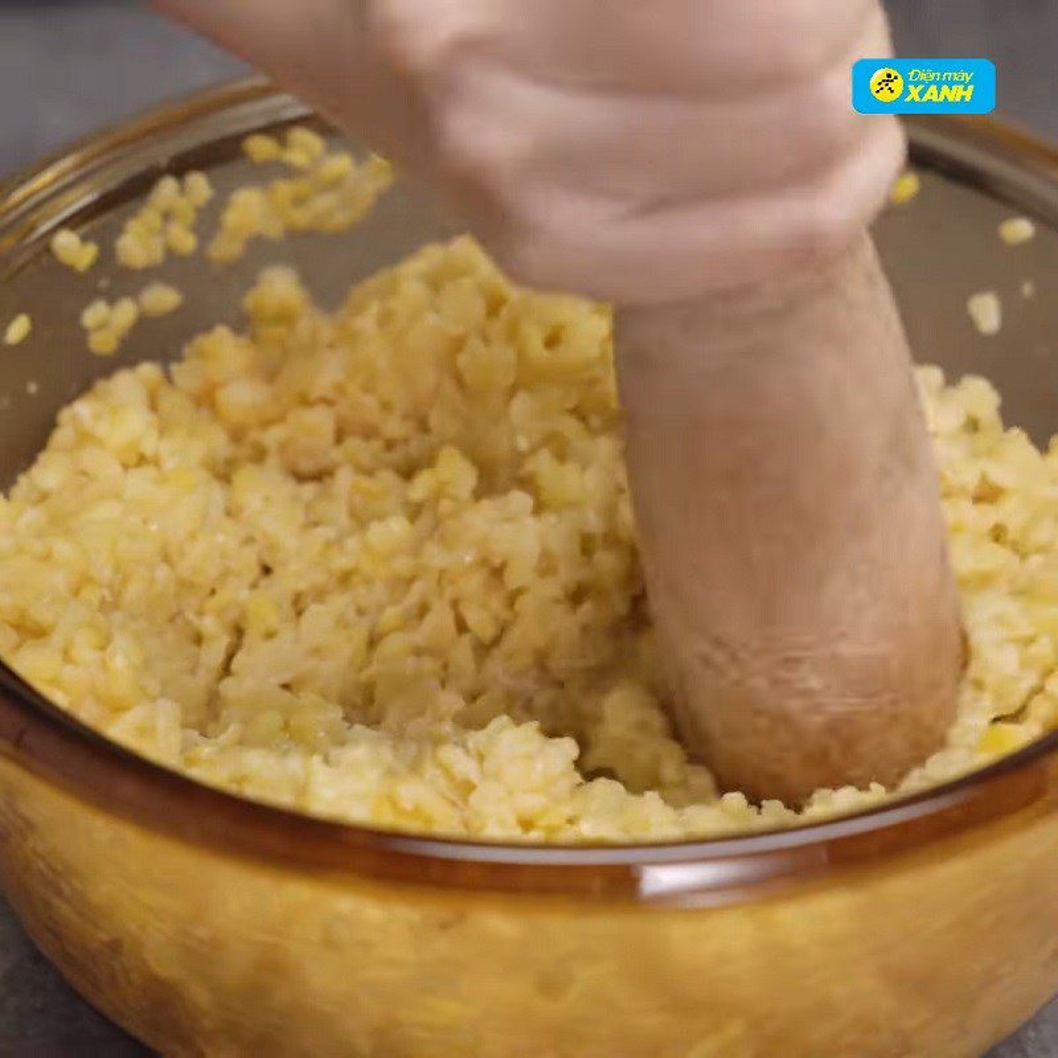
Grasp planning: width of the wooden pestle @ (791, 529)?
5.0 cm

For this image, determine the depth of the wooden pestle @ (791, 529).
44.2 cm

